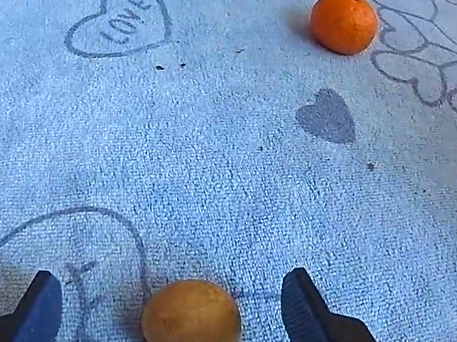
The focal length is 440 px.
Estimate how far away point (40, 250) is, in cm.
14.5
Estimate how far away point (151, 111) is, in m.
0.193
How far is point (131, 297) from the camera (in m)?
0.136
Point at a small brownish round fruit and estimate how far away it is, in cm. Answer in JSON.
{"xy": [189, 322], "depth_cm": 11.2}
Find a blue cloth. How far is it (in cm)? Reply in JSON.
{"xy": [106, 98], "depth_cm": 19.7}
